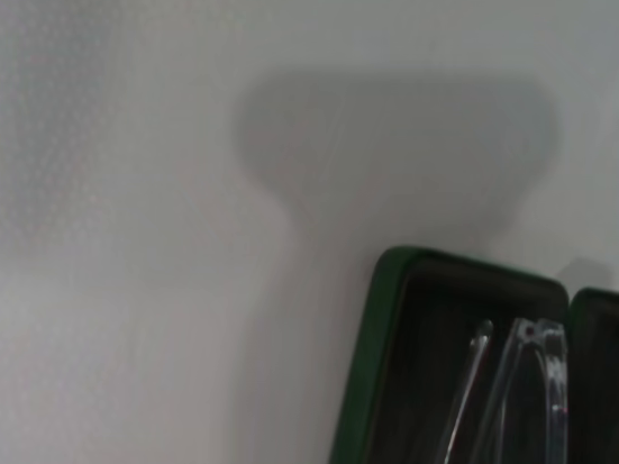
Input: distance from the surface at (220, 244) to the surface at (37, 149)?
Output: 2.0 in
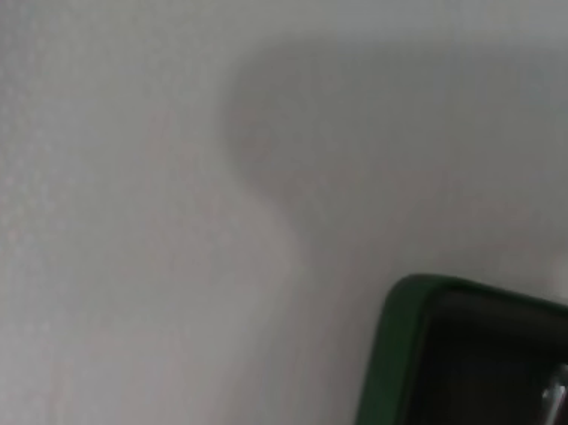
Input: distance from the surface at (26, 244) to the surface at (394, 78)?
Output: 3.5 in
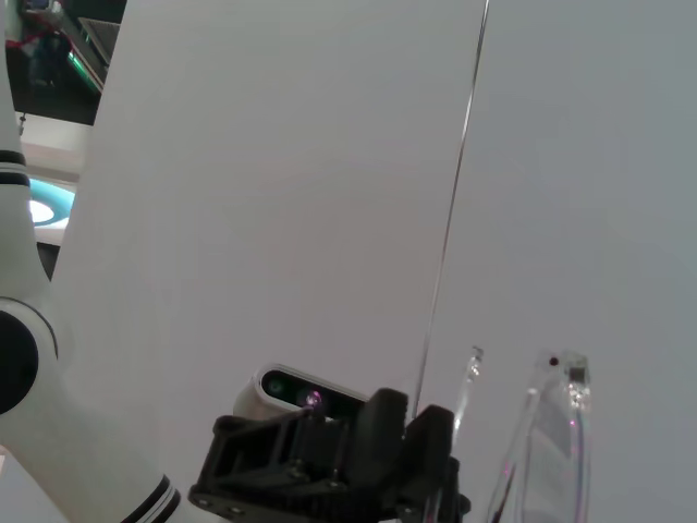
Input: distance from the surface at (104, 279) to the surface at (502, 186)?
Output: 17.3 in
